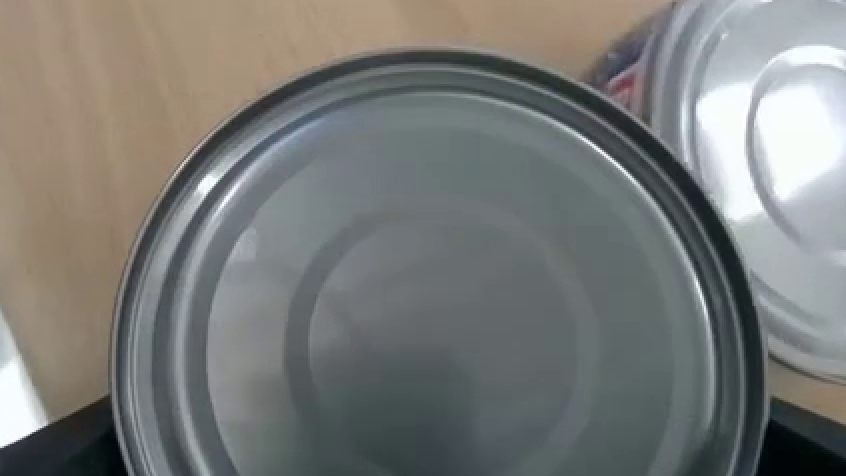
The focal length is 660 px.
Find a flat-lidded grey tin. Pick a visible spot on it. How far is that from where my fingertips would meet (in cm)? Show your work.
Where the fingertips would meet: at (448, 411), depth: about 10.9 cm
Flat-lidded grey tin: at (439, 351), depth: about 8.1 cm
Ahead = object depth - fingertip depth = 8.1 - 10.9 = -2.8 cm
Right of the fingertips: about -0.4 cm
Down from the fingertips: about -1.2 cm
Total distance = sqrt(ahead^2 + right^2 + down^2) = sqrt((-2.8)^2 + (-0.4)^2 + (-1.2)^2) = 3.1 cm
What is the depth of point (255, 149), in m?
0.083
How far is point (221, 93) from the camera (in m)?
0.125
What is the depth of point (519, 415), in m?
0.080
